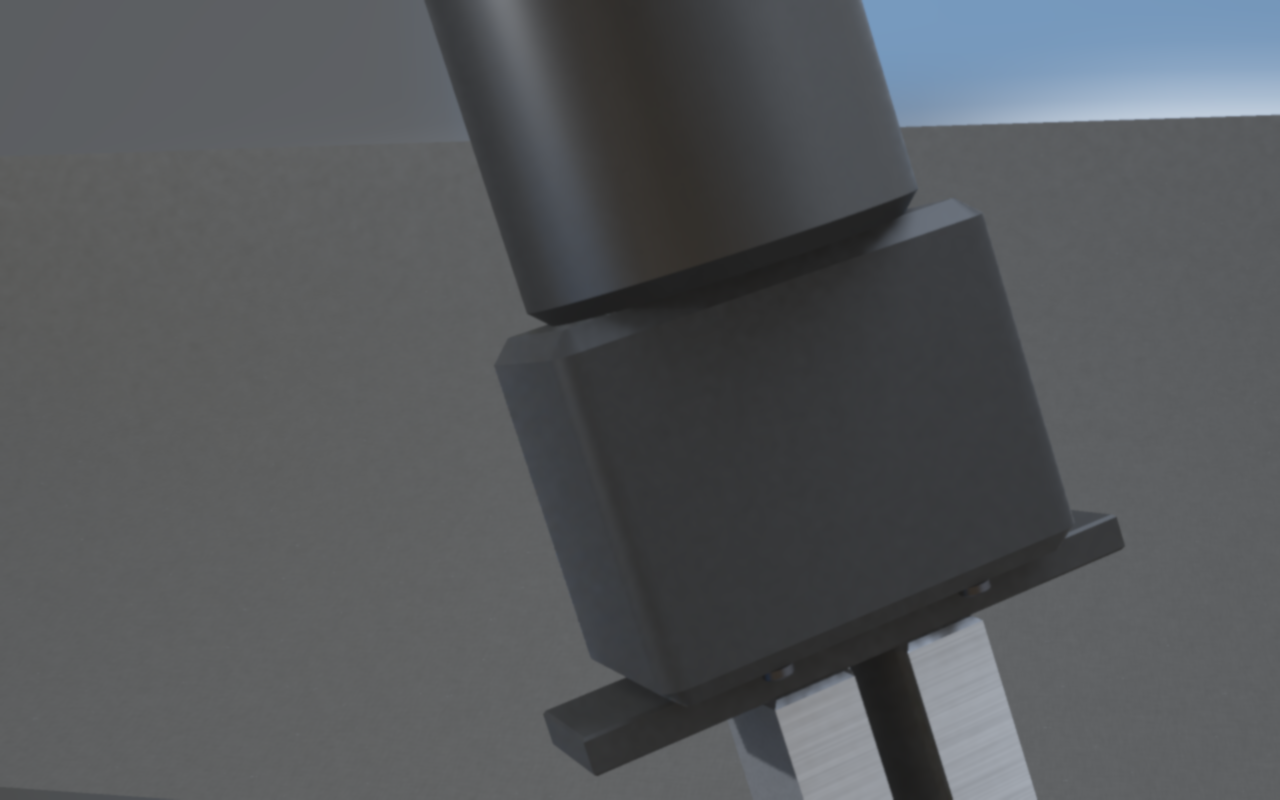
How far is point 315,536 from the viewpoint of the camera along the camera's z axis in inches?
101.12

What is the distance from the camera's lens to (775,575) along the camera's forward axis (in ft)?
0.752

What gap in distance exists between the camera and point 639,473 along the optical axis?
22.3cm

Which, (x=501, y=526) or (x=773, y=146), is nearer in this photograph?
(x=773, y=146)

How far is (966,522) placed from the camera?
239 millimetres

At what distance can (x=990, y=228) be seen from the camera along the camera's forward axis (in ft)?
11.943

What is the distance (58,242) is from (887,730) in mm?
4280

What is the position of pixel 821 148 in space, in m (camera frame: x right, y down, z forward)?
(0.025, -0.034, 0.220)

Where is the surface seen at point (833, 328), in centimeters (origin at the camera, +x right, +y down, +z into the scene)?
(2.8, -1.0, 23.2)

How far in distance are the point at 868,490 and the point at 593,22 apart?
77 mm

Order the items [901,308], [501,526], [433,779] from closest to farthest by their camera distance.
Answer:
[901,308], [433,779], [501,526]

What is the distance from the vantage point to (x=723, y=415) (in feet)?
0.744

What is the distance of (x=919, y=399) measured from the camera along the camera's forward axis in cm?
23.7

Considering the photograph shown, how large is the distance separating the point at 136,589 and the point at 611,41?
7.864 ft

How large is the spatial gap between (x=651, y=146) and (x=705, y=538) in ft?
0.179

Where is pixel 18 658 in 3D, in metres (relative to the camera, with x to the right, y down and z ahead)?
(-0.885, 0.368, 2.308)

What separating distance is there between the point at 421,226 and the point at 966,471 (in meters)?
3.888

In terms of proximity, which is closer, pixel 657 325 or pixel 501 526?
pixel 657 325

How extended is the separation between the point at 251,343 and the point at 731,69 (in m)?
3.289

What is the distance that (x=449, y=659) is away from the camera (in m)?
2.201

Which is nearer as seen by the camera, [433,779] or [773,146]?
[773,146]

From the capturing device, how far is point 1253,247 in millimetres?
3375

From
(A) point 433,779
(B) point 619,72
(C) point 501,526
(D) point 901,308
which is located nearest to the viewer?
(B) point 619,72
